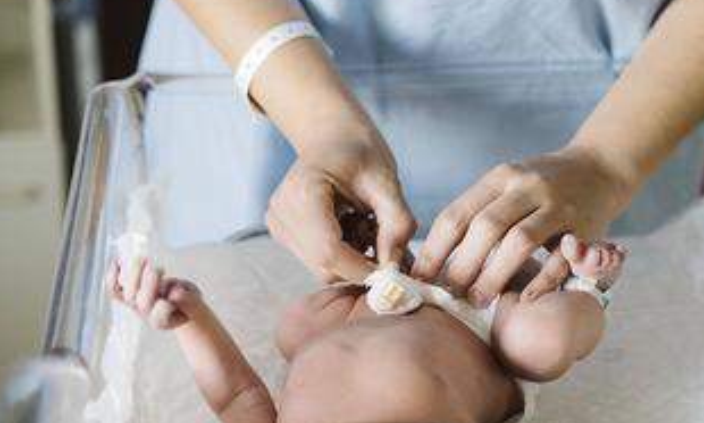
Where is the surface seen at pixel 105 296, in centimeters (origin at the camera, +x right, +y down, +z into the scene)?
(-16, 6, 100)

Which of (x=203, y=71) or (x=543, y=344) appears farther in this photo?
(x=203, y=71)

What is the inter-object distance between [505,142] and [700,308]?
8.1 inches

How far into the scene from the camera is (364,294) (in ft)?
3.51

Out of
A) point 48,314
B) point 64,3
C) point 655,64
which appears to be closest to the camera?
point 48,314

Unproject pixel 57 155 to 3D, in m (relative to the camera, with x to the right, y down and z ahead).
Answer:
(-0.39, -0.07, 2.04)

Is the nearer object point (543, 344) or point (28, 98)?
point (543, 344)

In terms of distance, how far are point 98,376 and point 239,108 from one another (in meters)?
0.31

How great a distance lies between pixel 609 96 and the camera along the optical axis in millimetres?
1083

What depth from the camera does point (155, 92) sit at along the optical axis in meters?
1.21

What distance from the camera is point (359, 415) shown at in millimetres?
949

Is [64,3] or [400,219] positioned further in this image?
[64,3]

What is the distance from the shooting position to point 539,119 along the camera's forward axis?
1210 millimetres

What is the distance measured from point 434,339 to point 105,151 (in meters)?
0.28

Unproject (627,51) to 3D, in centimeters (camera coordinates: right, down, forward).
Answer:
(22, -12, 118)

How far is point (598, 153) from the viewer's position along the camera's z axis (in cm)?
105

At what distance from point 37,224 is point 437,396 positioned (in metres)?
1.22

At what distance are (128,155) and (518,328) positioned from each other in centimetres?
35

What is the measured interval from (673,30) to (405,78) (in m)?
0.21

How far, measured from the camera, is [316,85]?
1.04 metres

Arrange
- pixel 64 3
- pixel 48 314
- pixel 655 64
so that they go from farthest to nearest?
pixel 64 3 → pixel 655 64 → pixel 48 314

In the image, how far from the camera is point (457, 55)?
3.84 ft

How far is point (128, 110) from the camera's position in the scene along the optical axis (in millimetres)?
1173
